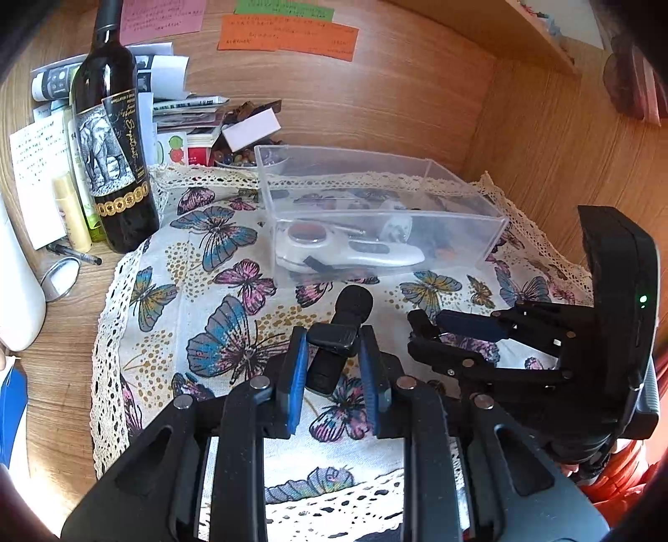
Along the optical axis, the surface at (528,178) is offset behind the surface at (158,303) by 18.9 cm.
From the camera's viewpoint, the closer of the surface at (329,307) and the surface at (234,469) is the surface at (234,469).
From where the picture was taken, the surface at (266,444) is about 11.6 cm away.
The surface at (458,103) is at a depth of 40.1 cm.
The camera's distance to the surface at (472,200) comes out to 28.2 cm.
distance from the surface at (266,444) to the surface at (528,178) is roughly 54.0 cm
